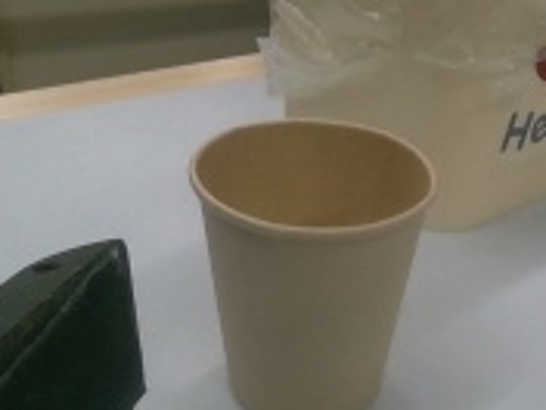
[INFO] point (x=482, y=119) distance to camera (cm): 28.9
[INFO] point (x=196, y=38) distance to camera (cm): 181.6
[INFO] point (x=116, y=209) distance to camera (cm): 33.8
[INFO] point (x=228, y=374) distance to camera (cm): 24.1
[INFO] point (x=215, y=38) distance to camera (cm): 185.1
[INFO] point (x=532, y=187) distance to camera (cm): 33.7
